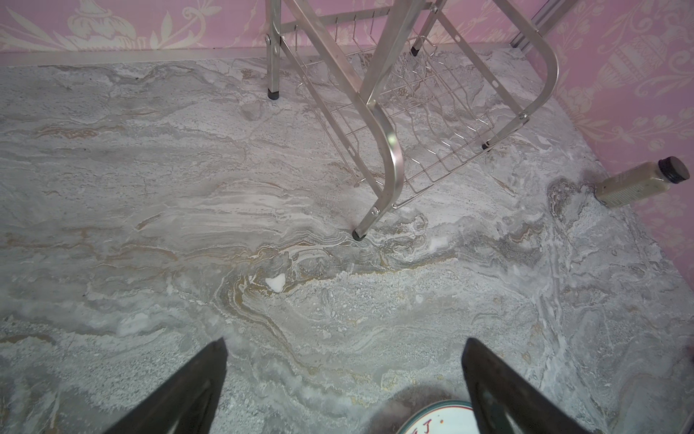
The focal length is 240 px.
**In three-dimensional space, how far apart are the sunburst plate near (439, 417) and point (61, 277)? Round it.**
38 centimeters

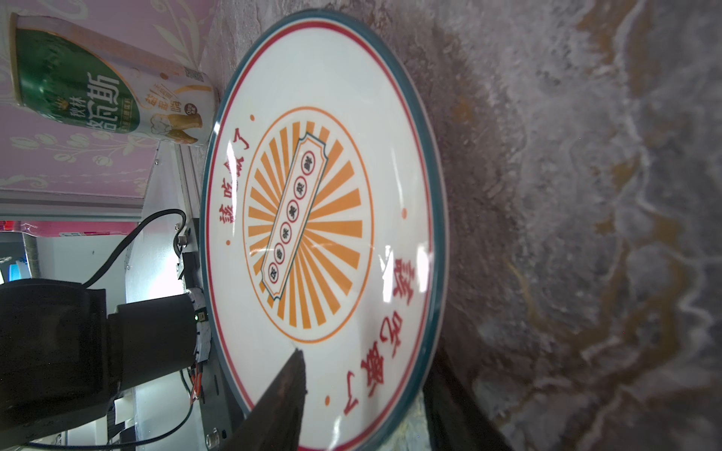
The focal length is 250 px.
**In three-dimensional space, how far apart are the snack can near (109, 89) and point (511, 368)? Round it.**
28 centimeters

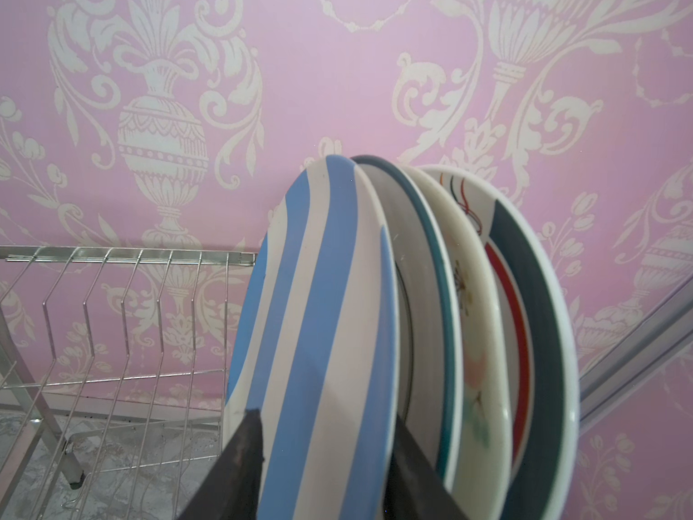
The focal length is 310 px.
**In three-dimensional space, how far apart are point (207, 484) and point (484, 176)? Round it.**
31 centimeters

